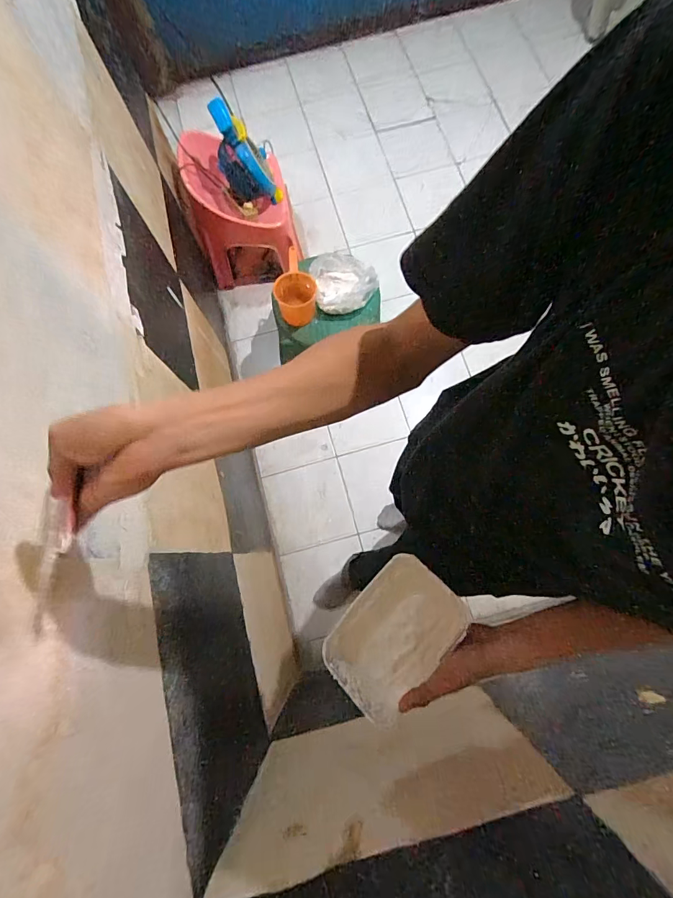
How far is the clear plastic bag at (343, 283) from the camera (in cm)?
135.8
